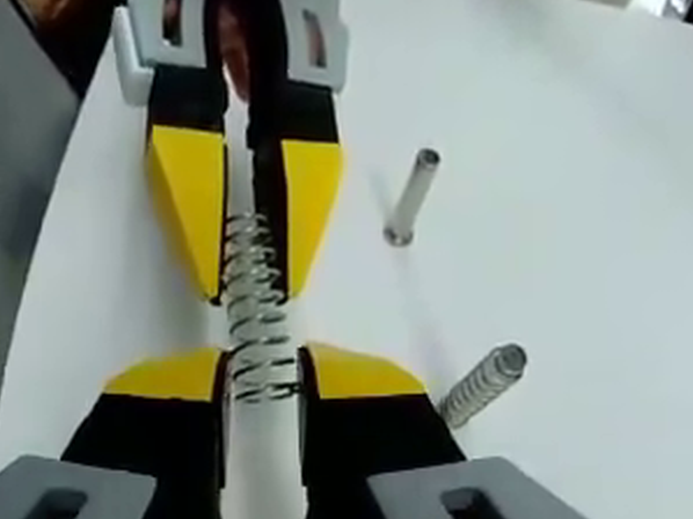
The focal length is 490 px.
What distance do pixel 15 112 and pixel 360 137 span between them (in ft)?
0.727

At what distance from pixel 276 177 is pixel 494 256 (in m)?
0.172

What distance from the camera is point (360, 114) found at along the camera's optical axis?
33.5 cm

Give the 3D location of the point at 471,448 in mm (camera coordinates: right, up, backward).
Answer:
(57, -85, -202)

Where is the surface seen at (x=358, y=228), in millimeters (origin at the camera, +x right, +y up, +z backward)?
(6, 17, -270)

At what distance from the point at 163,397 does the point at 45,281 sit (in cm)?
16.3

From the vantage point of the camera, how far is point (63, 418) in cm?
17.3

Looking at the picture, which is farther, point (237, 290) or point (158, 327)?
point (158, 327)

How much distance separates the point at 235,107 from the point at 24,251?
6.67 inches

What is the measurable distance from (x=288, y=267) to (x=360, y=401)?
54 millimetres

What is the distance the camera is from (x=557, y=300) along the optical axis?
0.859 feet

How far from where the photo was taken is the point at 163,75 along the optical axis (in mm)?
128

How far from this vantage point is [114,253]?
22.8 cm

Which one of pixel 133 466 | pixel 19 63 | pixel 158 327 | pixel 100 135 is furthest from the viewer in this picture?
pixel 100 135

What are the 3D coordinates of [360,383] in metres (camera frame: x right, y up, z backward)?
(0.003, -0.025, -0.097)

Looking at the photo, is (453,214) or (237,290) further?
(453,214)

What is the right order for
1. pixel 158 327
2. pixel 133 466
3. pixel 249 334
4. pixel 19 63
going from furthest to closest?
pixel 19 63, pixel 158 327, pixel 249 334, pixel 133 466

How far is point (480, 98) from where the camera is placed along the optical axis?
379 mm

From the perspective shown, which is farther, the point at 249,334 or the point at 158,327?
the point at 158,327

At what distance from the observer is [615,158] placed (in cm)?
36.2

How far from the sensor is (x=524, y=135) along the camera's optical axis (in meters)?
0.357

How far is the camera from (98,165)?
260mm

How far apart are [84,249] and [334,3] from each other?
0.560 feet
